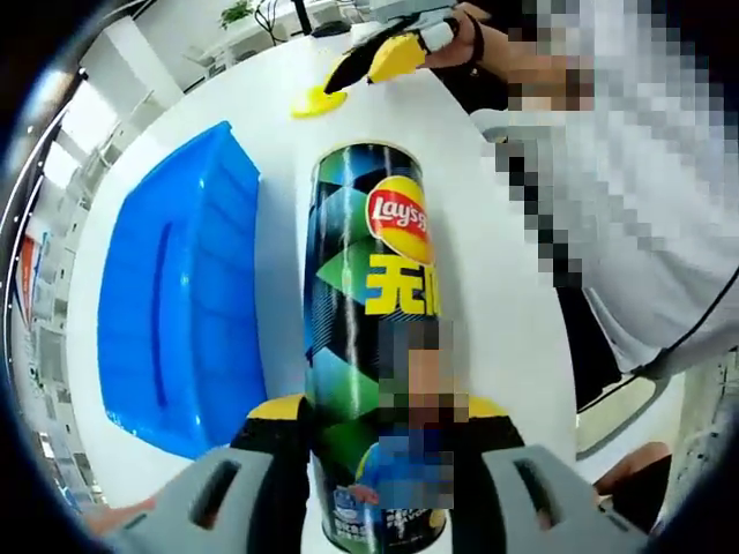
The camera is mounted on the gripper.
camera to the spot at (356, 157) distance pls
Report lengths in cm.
about 10.5 centimetres
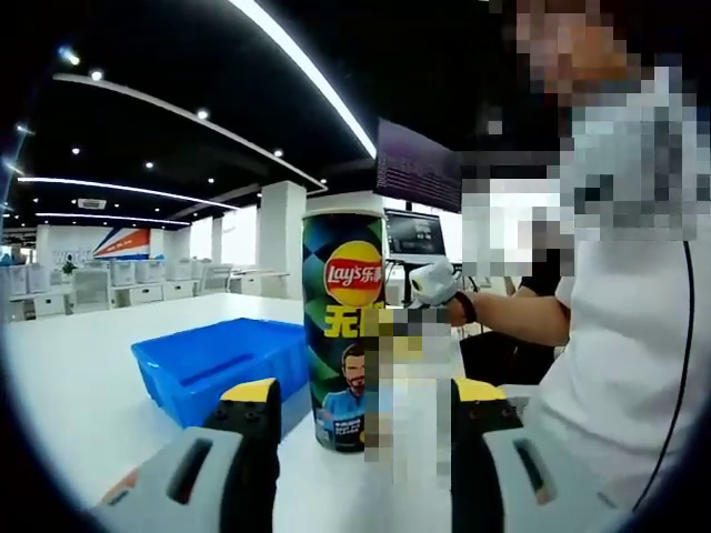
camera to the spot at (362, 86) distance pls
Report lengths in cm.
about 196.2 centimetres
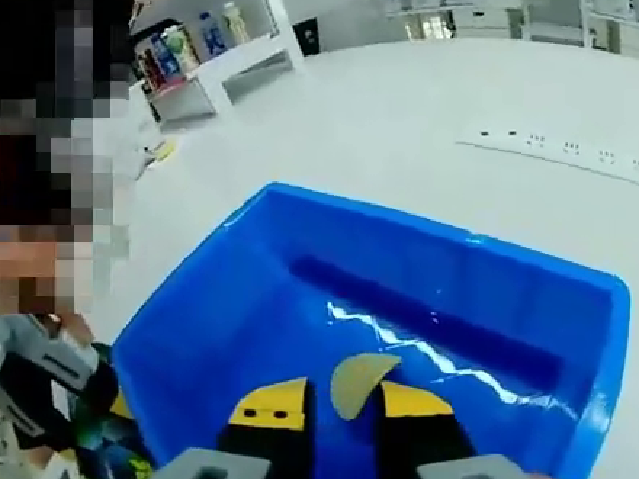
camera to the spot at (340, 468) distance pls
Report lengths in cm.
about 13.3 centimetres
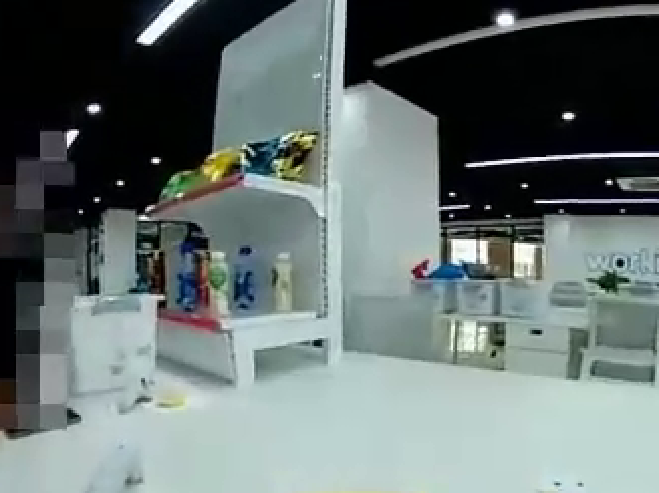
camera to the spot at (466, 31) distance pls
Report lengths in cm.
about 259.1 centimetres
